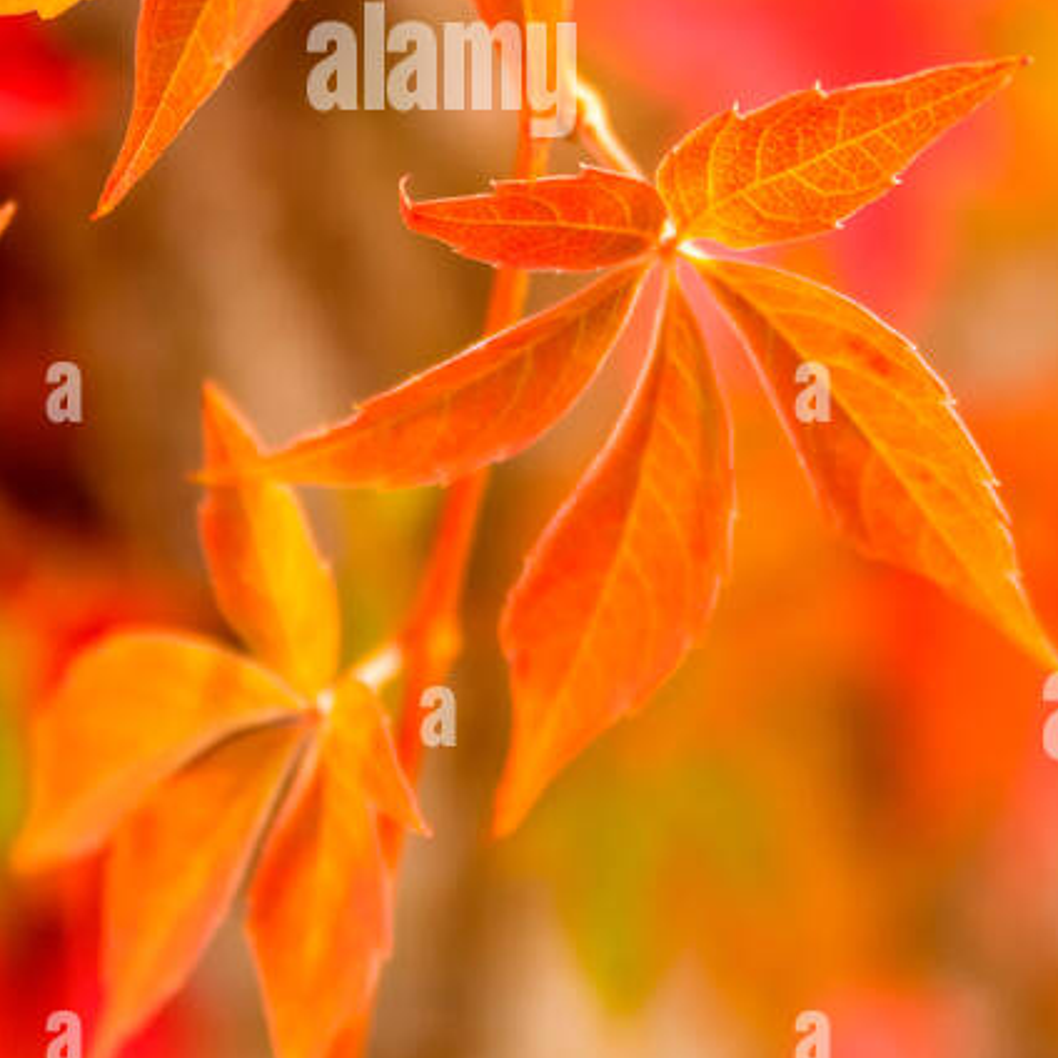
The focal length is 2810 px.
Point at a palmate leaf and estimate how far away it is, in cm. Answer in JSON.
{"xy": [674, 407], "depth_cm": 27.2}
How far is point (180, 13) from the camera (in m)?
0.246
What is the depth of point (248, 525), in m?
0.303
